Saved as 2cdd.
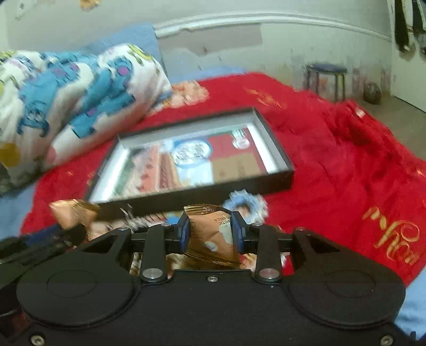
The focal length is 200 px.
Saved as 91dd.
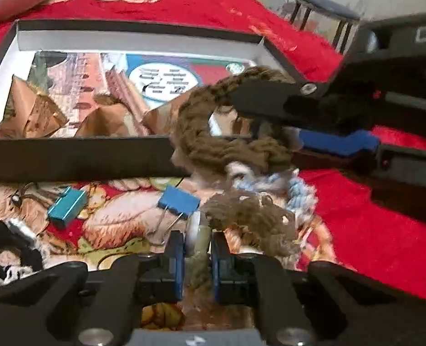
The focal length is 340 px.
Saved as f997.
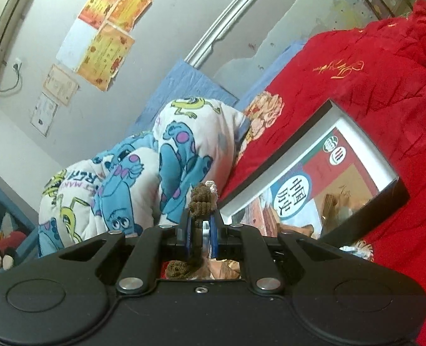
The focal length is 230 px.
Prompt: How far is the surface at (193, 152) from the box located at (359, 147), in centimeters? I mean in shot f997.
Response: roughly 40.5cm

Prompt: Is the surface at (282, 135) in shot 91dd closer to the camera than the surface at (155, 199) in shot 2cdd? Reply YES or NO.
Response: YES

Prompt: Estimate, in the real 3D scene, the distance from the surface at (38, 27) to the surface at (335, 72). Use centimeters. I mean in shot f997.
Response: roughly 181.1cm

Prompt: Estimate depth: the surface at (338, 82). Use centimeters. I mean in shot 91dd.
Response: roughly 10.5cm

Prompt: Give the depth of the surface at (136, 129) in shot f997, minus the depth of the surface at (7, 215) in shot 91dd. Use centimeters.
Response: 118.3cm

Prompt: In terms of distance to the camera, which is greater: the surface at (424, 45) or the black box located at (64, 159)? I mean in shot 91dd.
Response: the black box located at (64, 159)

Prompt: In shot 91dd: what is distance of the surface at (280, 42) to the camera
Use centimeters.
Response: roughly 53.5cm

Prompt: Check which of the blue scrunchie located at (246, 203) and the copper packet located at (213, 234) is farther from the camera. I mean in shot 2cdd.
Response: the blue scrunchie

